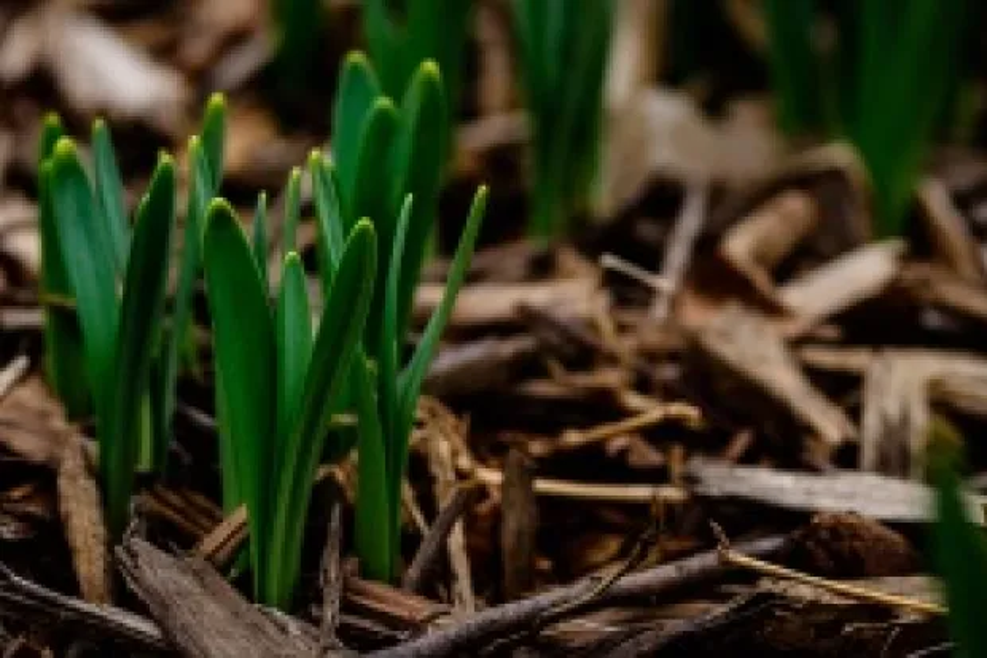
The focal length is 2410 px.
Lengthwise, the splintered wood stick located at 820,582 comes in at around 5.1 centimetres.
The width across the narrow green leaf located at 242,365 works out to 1.2 centimetres.
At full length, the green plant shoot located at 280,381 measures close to 8.3 centimetres.
